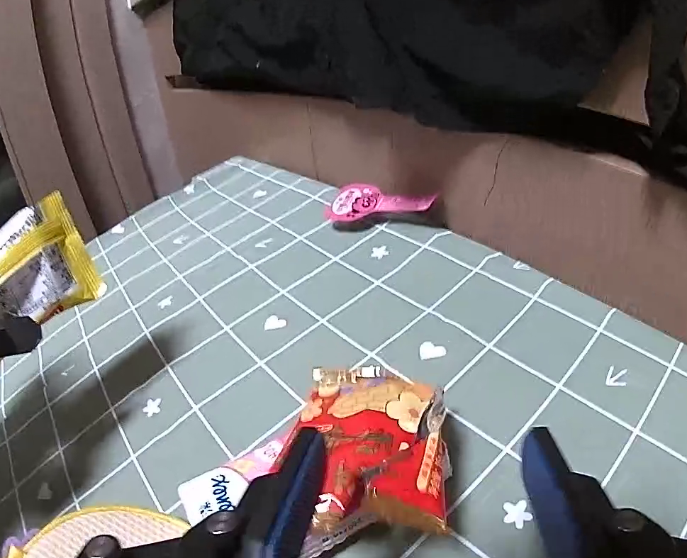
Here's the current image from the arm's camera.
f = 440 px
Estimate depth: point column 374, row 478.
0.147 m
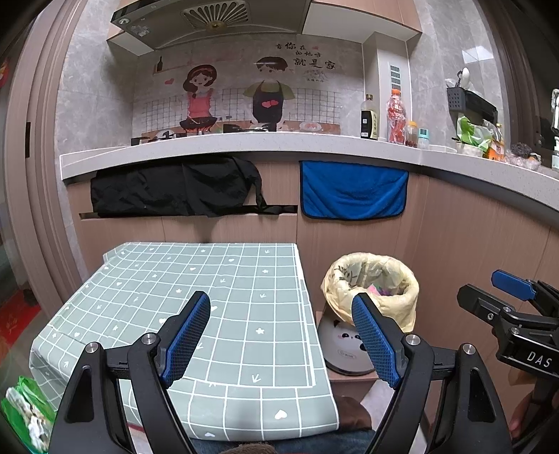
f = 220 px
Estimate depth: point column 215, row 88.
0.994 m
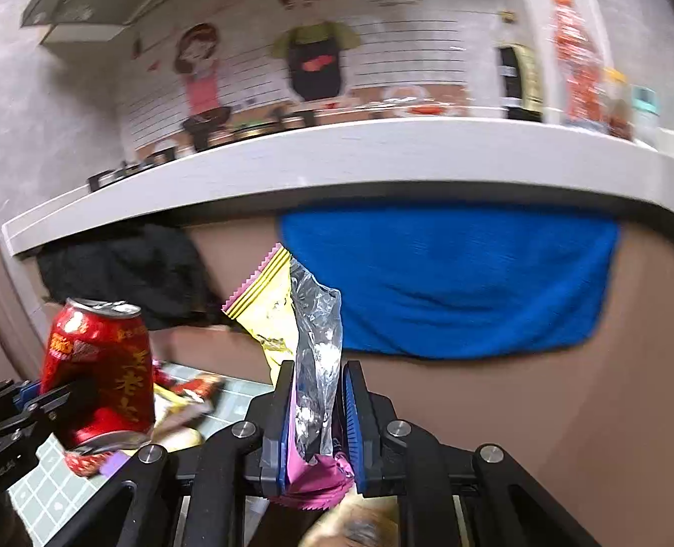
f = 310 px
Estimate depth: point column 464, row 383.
0.345 m
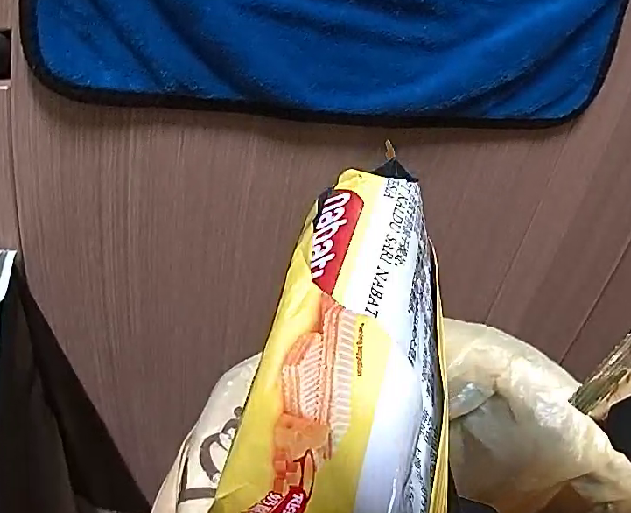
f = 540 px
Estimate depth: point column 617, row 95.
0.350 m
